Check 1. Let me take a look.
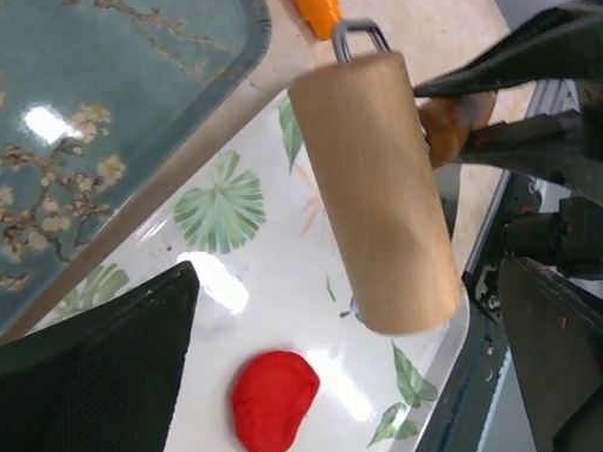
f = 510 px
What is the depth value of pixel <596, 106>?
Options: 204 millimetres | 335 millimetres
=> 204 millimetres
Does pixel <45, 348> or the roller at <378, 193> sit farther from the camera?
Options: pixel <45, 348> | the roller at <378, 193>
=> the roller at <378, 193>
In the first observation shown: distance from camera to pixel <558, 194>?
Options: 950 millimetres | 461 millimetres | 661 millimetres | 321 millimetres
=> 661 millimetres
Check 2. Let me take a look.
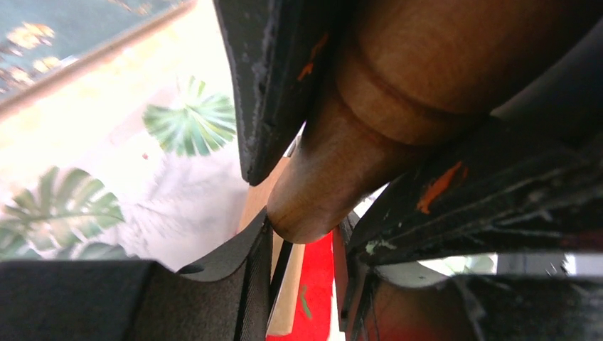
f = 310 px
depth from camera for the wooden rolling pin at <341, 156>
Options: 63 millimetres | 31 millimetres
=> 63 millimetres
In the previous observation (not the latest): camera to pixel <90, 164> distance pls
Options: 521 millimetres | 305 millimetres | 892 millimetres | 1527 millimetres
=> 305 millimetres
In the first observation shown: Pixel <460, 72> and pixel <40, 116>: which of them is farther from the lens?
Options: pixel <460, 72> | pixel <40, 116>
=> pixel <40, 116>
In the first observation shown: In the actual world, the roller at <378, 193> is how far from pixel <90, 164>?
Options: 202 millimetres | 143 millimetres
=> 202 millimetres
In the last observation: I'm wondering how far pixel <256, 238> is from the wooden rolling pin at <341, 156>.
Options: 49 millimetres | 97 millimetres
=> 49 millimetres
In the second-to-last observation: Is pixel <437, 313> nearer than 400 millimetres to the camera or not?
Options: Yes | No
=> Yes
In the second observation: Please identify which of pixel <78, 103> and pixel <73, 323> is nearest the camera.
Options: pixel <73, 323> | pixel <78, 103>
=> pixel <73, 323>
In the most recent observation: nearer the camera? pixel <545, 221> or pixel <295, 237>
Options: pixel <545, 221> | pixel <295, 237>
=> pixel <545, 221>
